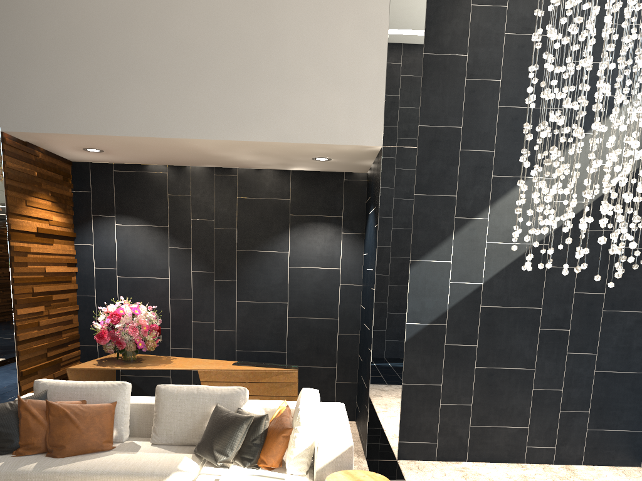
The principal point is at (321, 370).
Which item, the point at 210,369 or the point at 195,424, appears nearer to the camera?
the point at 195,424

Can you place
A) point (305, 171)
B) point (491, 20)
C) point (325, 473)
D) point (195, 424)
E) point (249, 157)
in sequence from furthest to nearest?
point (305, 171) > point (249, 157) > point (491, 20) > point (195, 424) > point (325, 473)

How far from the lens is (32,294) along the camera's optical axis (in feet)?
16.8

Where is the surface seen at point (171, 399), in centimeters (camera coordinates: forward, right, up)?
(405, -112, -22)

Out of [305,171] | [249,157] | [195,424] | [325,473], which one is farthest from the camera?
[305,171]

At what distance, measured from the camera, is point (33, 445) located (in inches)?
146

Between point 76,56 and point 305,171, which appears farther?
point 305,171

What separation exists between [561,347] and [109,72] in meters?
4.55

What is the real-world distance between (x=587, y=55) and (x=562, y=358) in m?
2.55

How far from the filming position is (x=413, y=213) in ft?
15.4

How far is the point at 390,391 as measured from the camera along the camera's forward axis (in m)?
4.99

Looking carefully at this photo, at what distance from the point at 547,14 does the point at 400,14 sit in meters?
1.21

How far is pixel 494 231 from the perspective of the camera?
15.5ft

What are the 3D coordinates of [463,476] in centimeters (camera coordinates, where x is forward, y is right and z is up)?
(475, 125, -93)

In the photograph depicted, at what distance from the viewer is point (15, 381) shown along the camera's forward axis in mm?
4929

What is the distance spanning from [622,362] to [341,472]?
317 cm

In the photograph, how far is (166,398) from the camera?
405 cm

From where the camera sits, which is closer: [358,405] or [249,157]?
[249,157]

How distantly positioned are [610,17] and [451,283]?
2.18m

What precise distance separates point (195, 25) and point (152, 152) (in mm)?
1216

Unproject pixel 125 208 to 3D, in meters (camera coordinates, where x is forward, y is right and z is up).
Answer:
(5.90, -2.13, 1.77)

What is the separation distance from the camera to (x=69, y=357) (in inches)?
232

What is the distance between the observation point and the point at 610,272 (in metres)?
4.81
